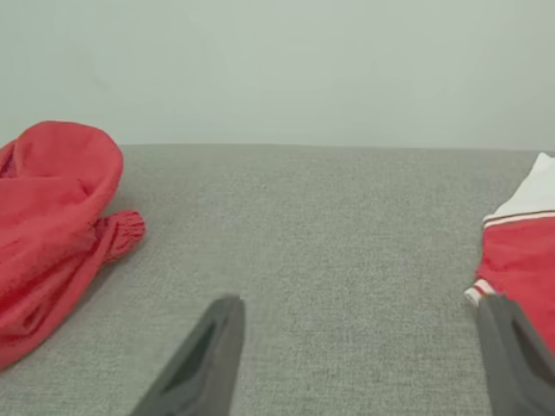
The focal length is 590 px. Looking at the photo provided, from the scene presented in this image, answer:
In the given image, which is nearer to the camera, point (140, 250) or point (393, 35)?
point (140, 250)

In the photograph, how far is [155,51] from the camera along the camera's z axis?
2.191ft

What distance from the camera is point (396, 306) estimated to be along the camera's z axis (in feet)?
0.875

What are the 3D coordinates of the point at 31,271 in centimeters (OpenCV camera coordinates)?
(-11.0, 3.0, 27.5)

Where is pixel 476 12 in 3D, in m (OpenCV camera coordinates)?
(0.200, -0.195, 0.588)

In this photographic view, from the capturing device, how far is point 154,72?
0.677 meters

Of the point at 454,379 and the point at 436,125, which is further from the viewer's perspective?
the point at 436,125

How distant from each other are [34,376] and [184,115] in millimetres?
471

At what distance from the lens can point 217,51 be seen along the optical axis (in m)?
0.655

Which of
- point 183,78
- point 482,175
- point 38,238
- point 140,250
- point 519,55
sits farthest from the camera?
point 183,78

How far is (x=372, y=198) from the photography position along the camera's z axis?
0.371 metres

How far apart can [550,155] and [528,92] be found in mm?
206

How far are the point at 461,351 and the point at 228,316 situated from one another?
0.545 feet

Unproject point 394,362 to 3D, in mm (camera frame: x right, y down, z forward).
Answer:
(49, 66, 235)

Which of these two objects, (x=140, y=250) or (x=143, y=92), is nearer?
(x=140, y=250)

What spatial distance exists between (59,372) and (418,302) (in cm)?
16.4

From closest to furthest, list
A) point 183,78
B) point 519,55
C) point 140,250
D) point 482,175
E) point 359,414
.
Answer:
point 359,414, point 140,250, point 482,175, point 519,55, point 183,78

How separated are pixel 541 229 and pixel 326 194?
142 millimetres

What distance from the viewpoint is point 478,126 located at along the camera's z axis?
632 mm

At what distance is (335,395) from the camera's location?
224 millimetres

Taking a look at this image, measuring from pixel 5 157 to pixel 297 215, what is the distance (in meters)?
0.193

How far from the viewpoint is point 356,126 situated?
2.161 feet

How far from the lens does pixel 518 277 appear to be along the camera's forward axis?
0.851 ft
